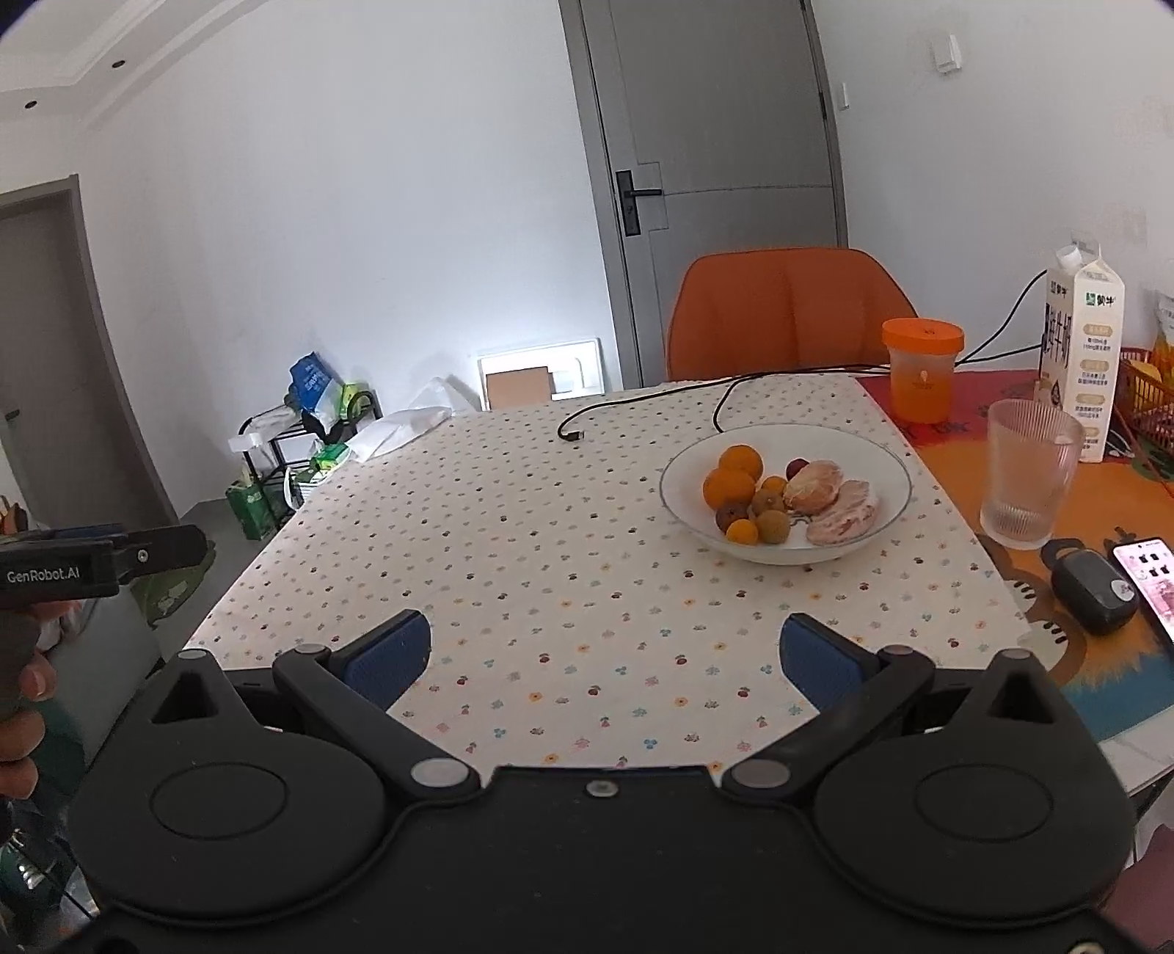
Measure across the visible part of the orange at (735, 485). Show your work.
True span ≈ 4.3 cm
Opposite edges: (703, 491), (754, 482)
Span in the image = √((754 − 703)² + (491 − 482)²) = 52 px
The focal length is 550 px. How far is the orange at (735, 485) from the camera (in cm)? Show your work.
Depth = focal length × true span ÷ span in the image = 550 × 4.3 ÷ 52 = 45.5 cm
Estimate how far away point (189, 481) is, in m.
2.38
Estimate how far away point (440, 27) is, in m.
1.40
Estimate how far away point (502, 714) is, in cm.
31.2
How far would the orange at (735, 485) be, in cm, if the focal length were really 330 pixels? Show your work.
Depth = focal length × true span ÷ span in the image = 330 × 4.3 ÷ 52 = 27.3 cm
